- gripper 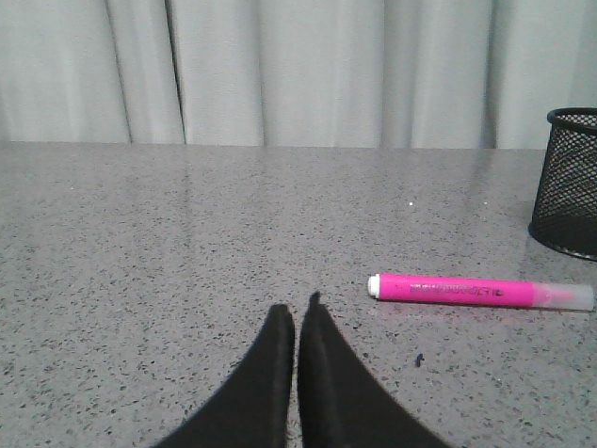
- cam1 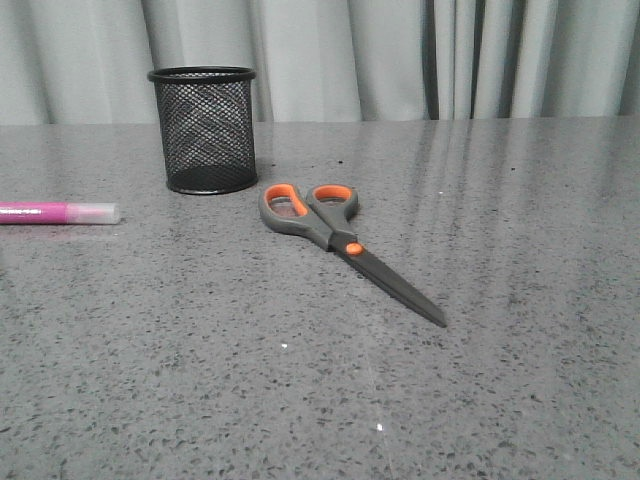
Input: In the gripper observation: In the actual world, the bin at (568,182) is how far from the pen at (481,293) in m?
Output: 0.125
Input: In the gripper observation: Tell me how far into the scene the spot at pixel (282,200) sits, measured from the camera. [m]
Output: 0.444
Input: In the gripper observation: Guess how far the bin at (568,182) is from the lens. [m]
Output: 0.339
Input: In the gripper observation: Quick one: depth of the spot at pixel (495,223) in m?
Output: 0.398
